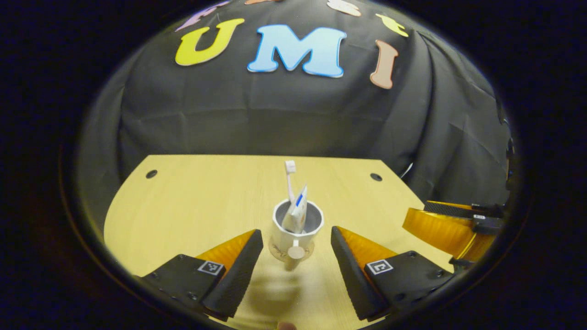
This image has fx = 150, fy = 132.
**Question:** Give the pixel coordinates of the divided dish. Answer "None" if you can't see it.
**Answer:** None

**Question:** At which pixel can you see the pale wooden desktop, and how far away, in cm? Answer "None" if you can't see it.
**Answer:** (196, 202), 28.1 centimeters

